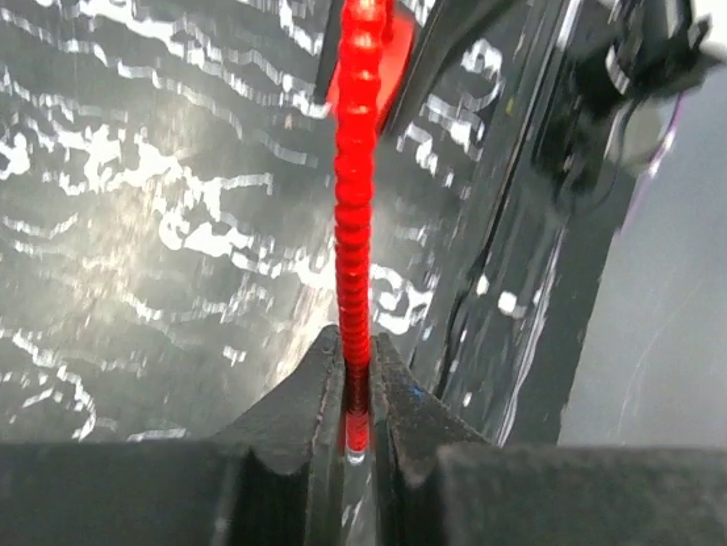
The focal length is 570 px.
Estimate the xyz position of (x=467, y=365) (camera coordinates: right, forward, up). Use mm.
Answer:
(87, 476, -77)

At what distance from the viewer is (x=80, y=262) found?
38.2 centimetres

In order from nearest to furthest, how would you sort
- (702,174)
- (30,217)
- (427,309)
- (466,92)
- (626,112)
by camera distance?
(30,217) → (427,309) → (466,92) → (626,112) → (702,174)

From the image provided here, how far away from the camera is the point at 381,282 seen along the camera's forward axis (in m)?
0.455

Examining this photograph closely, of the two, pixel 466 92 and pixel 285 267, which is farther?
pixel 466 92

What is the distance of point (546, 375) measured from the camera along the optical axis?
0.498 metres

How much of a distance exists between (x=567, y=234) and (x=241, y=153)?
30.0cm

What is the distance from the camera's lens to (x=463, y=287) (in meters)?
0.484

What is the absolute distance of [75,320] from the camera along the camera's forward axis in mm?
377

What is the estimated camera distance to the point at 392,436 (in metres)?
0.080

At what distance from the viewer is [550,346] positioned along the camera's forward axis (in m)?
0.503

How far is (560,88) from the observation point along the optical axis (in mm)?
535

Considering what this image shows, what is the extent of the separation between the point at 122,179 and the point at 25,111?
76mm

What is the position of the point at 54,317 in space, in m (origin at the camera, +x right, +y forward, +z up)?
(-0.204, 0.373, -0.030)

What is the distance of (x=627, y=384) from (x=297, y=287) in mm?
326

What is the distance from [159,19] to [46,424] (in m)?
0.295

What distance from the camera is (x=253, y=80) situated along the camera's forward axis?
0.437 metres

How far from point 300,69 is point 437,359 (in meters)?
0.259

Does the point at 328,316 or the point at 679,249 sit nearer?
the point at 328,316

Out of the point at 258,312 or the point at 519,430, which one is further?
the point at 519,430

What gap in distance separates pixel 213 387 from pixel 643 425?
39.6 centimetres

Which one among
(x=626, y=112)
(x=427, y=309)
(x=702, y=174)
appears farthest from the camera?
(x=702, y=174)

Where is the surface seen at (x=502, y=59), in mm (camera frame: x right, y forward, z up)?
(128, 520, 196)
